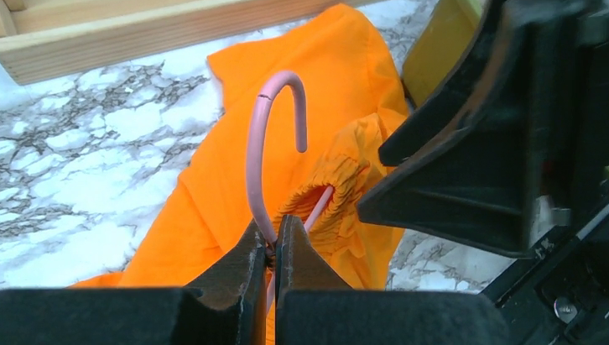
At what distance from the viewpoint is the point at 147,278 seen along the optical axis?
30.4cm

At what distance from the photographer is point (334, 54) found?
0.46 metres

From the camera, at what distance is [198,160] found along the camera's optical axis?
14.07 inches

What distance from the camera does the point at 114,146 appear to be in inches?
14.77

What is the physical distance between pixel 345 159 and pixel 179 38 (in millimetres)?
293

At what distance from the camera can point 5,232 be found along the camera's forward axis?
31.9 cm

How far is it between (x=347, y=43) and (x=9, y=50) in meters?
0.36

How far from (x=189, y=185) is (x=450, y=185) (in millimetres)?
249

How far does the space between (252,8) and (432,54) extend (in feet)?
0.73

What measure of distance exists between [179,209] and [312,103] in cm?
19.5

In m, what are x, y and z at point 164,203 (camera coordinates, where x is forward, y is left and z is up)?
(0.365, 0.142, -0.032)

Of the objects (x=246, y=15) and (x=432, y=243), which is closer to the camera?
(x=432, y=243)

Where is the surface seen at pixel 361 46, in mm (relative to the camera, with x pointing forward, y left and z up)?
(477, -74, 164)

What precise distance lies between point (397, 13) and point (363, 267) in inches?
17.05

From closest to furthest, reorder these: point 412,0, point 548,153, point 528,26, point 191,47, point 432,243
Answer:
point 528,26, point 548,153, point 432,243, point 191,47, point 412,0

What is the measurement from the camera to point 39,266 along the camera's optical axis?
31.6 cm

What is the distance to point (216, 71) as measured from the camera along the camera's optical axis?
43.2cm

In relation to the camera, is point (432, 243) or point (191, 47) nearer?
point (432, 243)

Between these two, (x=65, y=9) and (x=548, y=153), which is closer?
(x=548, y=153)

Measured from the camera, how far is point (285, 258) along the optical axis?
9.5 cm

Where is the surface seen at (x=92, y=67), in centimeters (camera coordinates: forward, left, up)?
(40.2, 23.9, 11.8)

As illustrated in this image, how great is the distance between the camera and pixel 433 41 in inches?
15.99

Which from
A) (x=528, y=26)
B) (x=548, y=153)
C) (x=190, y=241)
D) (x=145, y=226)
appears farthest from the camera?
(x=145, y=226)
